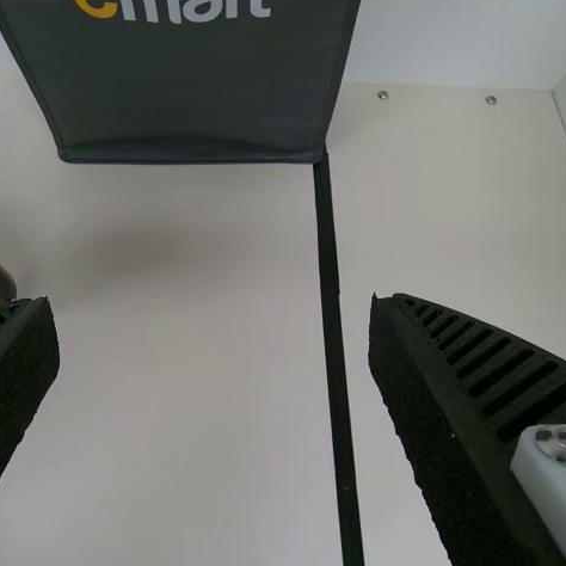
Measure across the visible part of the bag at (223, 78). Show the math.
Actual size ~ 28.8 cm
Edges: (26, 78), (340, 78)
Apparent size = 340 - 26 = 314 px
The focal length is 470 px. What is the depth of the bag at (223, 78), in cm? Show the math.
Depth = focal length * actual size / apparent size = 470 * 28.8 / 314 = 43.1 cm
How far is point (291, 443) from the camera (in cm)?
40.8
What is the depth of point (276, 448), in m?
0.406
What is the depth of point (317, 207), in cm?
51.3
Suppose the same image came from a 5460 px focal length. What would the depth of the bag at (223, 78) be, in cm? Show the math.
Depth = focal length * actual size / apparent size = 5460 * 28.8 / 314 = 500.8 cm
